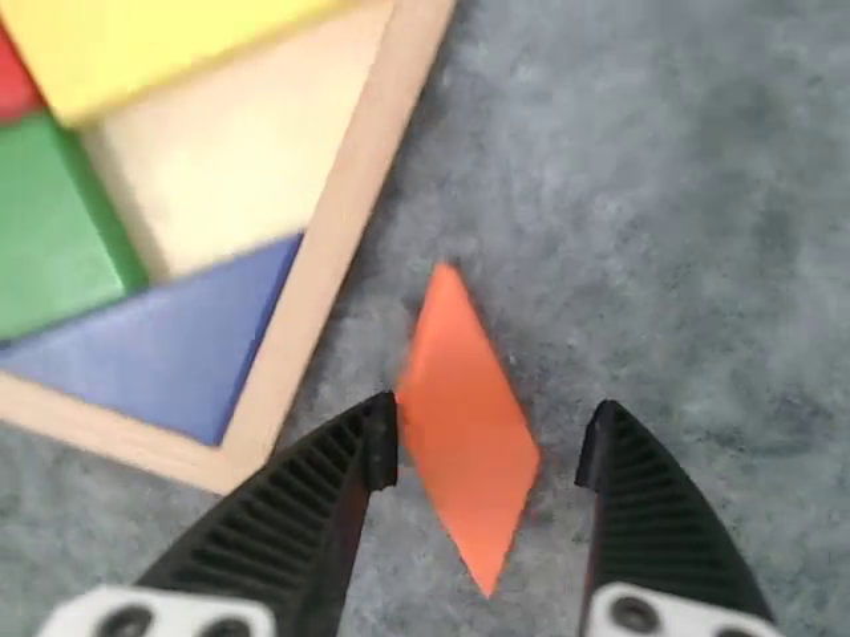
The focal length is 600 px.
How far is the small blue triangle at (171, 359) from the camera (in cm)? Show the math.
Real size ≈ 3.2 cm
Edge pixels: (146, 292), (202, 442)
Size in pixels = √((202 - 146)² + (442 - 292)²) = 160 px
Distance from the camera = focal length · real size / size in pixels = 600 · 3.2 / 160 = 12.0 cm
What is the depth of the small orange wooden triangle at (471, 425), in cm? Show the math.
Real size ≈ 2.5 cm
Edge pixels: (410, 454), (519, 404)
Size in pixels = √((519 - 410)² + (454 - 404)²) = 120 px
Distance from the camera = focal length · real size / size in pixels = 600 · 2.5 / 120 = 12.5 cm
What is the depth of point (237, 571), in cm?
8.1
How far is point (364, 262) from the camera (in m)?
0.129
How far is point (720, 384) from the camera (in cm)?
14.0
